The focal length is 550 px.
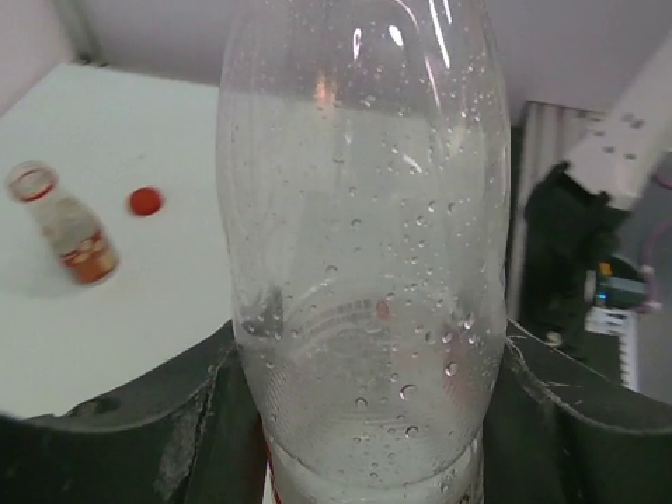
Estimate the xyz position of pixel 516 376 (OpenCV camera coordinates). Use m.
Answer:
(0.031, 0.021, 0.091)

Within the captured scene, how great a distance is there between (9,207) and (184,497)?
74.1 centimetres

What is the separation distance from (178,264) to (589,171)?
44.2 cm

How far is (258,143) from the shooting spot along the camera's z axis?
0.113 meters

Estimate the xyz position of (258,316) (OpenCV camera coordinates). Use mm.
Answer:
(-15, 13, 112)

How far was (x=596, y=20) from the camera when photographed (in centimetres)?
66.1

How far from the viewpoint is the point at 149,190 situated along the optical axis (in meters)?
0.695

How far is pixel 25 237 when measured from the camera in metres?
0.672

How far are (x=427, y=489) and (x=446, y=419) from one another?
0.013m

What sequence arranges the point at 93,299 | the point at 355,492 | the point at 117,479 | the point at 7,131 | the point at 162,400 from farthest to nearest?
1. the point at 7,131
2. the point at 93,299
3. the point at 355,492
4. the point at 162,400
5. the point at 117,479

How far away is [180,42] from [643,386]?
2.690ft

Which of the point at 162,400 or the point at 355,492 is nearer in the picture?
the point at 162,400

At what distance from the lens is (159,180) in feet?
2.365

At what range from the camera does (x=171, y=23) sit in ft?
2.866

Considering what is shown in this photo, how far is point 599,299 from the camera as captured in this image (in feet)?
1.829

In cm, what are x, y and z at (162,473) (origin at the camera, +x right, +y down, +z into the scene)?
(-2.1, 2.7, 7.0)

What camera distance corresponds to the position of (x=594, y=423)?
61 mm

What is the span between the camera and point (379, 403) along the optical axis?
102 mm

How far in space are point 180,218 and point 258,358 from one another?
59.6 centimetres

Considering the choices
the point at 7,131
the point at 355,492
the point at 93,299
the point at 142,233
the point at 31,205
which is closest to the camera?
the point at 355,492

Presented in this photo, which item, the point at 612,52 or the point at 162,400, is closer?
the point at 162,400

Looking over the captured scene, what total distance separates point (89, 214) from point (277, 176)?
0.528 meters

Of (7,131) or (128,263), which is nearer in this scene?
(128,263)
